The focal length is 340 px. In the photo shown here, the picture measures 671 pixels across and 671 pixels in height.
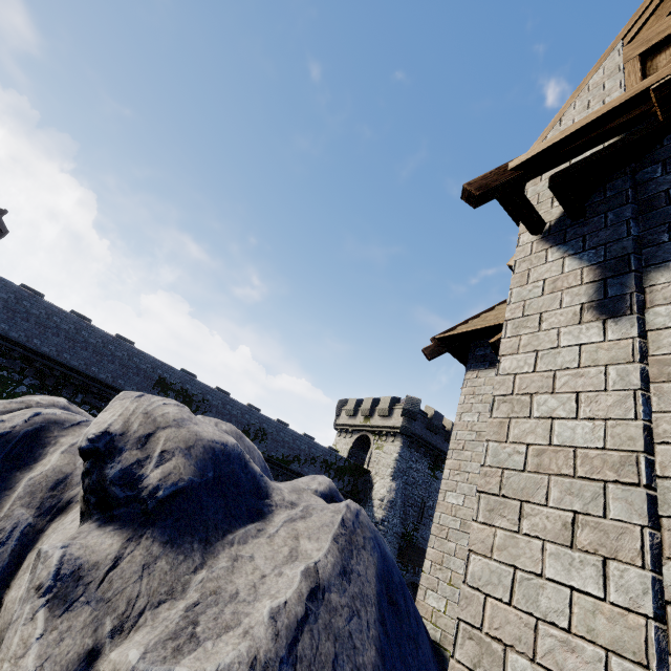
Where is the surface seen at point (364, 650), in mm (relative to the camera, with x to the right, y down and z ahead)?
(216, 2364, 2518)

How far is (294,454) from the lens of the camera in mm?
25109

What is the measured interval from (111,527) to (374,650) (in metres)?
2.18

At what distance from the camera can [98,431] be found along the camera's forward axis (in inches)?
104

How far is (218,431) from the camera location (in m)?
3.77

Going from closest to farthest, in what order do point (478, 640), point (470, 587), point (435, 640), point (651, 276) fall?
point (478, 640) < point (470, 587) < point (651, 276) < point (435, 640)

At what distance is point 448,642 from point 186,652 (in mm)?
4593

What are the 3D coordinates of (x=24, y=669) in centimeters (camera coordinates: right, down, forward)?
(-151, 162, 163)

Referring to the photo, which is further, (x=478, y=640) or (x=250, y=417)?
(x=250, y=417)

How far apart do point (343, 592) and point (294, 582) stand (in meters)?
0.60

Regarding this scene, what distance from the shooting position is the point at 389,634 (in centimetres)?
307

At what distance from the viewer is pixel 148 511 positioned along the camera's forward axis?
8.02 ft

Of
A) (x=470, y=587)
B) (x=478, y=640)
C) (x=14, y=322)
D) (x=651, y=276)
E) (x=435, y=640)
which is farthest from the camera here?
(x=14, y=322)

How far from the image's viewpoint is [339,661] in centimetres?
226

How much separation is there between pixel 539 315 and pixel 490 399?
3966mm

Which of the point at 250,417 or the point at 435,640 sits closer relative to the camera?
the point at 435,640

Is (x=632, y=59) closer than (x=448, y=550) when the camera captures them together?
Yes

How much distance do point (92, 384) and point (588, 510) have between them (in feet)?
75.6

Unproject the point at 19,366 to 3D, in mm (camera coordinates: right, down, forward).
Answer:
(-16768, 1641, 17797)

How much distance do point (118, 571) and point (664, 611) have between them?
2.87 metres

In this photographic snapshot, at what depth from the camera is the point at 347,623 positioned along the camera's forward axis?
2.58 m

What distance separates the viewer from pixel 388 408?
30.2m

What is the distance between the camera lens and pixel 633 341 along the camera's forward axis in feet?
6.98
